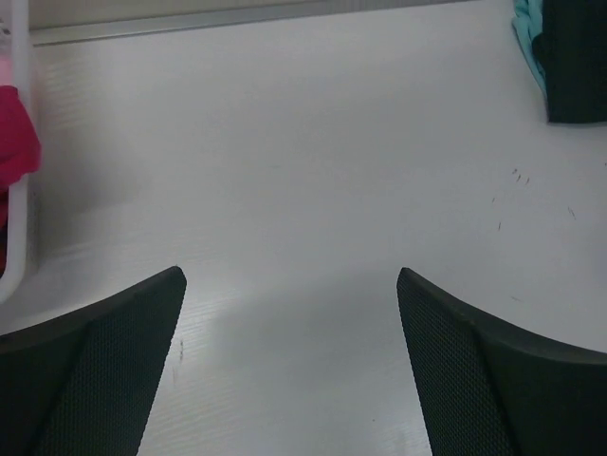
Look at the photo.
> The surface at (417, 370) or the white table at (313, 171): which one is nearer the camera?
the surface at (417, 370)
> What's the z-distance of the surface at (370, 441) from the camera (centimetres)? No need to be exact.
41 centimetres
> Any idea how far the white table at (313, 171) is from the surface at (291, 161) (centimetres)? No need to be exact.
3 centimetres
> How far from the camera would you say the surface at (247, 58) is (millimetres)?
494 millimetres
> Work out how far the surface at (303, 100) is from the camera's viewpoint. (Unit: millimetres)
492 millimetres
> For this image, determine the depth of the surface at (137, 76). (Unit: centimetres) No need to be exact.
46 centimetres
